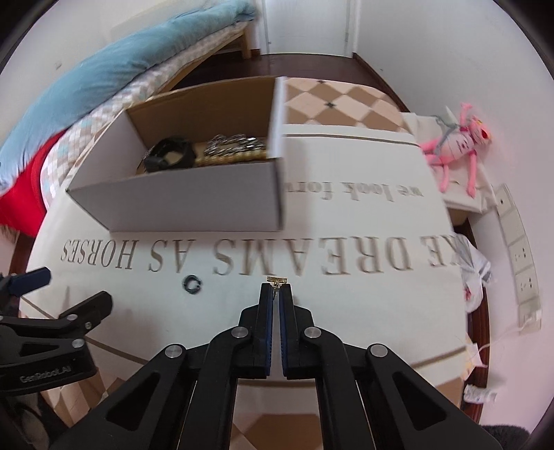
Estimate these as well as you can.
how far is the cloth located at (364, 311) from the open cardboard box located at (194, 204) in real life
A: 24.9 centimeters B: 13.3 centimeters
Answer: B
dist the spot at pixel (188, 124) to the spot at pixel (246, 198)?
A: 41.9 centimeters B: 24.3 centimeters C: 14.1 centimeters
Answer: C
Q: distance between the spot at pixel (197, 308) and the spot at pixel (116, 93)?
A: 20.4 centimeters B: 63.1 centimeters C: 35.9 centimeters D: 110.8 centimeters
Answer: B
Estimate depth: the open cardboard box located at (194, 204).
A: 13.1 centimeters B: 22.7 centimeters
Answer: A
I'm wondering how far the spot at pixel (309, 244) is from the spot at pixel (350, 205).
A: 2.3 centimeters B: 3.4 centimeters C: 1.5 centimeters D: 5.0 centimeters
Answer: D
